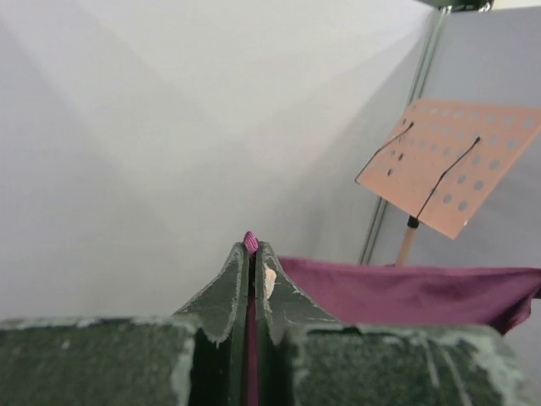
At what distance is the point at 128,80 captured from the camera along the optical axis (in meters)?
0.735

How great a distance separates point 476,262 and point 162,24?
3.034 feet

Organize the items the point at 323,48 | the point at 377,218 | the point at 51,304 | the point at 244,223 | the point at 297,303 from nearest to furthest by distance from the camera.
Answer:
the point at 297,303 < the point at 51,304 < the point at 323,48 < the point at 244,223 < the point at 377,218

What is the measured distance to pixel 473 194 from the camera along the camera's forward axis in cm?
64.0

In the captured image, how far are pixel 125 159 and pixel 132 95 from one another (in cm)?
13.9

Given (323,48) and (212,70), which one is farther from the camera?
(323,48)

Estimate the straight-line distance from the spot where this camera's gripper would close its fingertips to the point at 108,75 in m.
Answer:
0.703

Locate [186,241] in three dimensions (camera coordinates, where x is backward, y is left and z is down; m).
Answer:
(-0.933, 0.217, 0.099)

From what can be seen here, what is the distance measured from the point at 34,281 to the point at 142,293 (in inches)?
9.68

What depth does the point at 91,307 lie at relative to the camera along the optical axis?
87.0 centimetres

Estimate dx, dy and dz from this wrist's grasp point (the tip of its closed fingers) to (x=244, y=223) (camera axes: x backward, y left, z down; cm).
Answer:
(-84.9, 6.4, 3.7)

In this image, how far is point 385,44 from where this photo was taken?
998 mm

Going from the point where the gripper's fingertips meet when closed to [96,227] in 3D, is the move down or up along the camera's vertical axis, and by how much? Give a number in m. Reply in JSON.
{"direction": "down", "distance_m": 0.036}

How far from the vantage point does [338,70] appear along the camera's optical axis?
37.68 inches

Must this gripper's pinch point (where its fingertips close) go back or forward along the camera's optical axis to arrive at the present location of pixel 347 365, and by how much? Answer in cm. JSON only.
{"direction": "back", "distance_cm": 11.8}

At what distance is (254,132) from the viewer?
913 mm

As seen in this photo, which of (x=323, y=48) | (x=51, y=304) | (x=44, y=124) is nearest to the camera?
(x=44, y=124)

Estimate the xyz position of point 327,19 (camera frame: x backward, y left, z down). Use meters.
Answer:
(-0.889, -0.138, -0.446)

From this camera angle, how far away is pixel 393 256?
3.879 ft

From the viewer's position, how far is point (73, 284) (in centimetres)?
83.1

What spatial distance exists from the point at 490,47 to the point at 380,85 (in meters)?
0.271

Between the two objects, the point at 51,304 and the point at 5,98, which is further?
the point at 51,304

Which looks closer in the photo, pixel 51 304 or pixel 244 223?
pixel 51 304

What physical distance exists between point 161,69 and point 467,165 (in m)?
0.632

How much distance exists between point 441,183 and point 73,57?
740 mm

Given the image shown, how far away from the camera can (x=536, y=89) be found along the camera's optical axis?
82.8cm

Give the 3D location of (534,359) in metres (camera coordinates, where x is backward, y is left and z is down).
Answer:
(-0.831, -0.591, 0.350)
